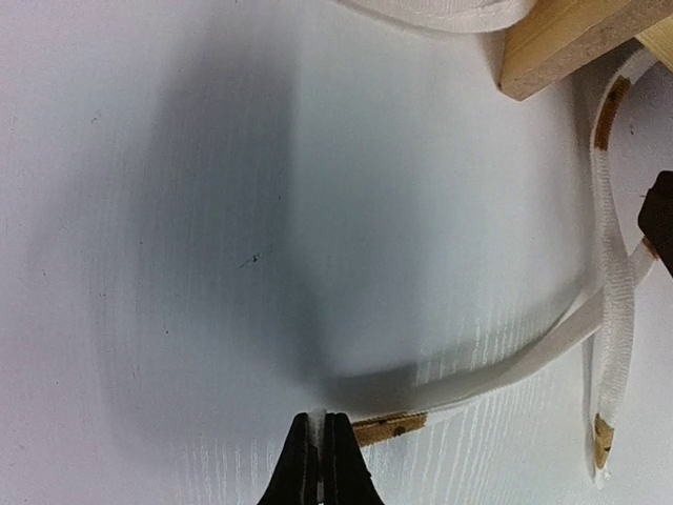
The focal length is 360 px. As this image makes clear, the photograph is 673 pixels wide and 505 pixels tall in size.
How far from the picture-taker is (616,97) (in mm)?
110

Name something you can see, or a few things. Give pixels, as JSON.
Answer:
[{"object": "cushion tie", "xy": [526, 363]}]

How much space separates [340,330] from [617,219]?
123 millimetres

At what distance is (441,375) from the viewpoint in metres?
0.110

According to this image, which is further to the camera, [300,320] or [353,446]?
[300,320]

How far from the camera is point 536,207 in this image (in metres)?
0.112

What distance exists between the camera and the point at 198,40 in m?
0.100

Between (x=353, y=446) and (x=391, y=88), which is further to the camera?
(x=391, y=88)

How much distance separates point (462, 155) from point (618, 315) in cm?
9.7

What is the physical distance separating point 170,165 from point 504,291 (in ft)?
0.380

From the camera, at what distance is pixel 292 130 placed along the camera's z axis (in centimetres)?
10.4

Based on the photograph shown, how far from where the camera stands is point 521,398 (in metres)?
0.113

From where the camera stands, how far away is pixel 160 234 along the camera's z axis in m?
0.101

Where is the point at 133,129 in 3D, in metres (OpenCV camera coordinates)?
(-0.062, -0.037, 0.099)

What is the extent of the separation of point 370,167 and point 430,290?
4.2cm

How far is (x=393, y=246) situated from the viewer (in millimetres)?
107

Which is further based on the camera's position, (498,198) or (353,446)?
(498,198)

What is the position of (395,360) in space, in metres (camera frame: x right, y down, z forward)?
(0.022, 0.036, 0.108)
